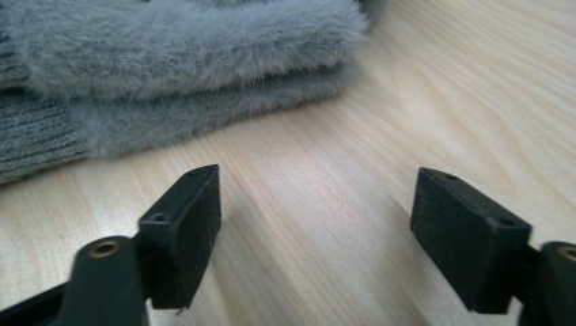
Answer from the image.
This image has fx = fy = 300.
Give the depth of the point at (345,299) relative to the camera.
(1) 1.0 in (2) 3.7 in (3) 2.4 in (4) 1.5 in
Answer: 2
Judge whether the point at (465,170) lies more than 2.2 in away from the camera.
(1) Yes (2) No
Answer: 1
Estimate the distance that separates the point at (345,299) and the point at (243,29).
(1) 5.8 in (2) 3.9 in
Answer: 2
